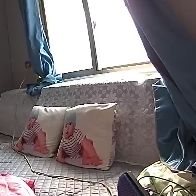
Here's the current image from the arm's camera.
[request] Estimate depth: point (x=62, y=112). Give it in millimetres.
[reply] 1454 millimetres
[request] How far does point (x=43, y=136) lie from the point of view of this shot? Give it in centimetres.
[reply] 138.0 centimetres
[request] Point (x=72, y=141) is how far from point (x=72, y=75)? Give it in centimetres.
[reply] 105.9 centimetres
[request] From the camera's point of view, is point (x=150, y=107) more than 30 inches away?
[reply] yes
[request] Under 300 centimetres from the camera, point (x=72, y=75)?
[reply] yes
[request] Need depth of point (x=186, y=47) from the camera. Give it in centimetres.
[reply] 107.7 centimetres
